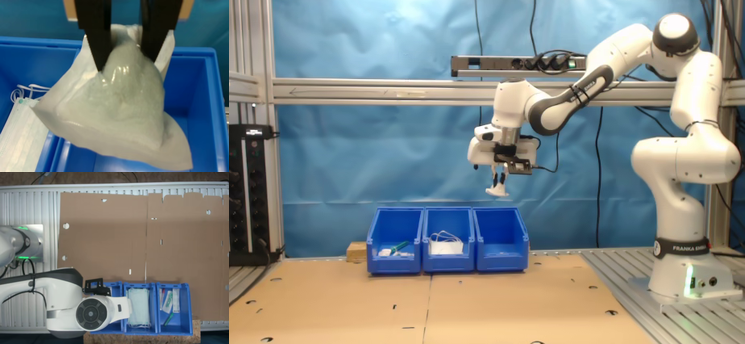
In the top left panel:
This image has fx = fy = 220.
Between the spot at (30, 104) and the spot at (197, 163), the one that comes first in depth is the spot at (197, 163).
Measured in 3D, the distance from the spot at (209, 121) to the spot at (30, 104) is 269 millimeters.
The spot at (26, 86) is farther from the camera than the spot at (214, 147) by 166 millimeters.
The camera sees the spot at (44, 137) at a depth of 324 millimeters.
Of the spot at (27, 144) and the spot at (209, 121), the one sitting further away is the spot at (27, 144).
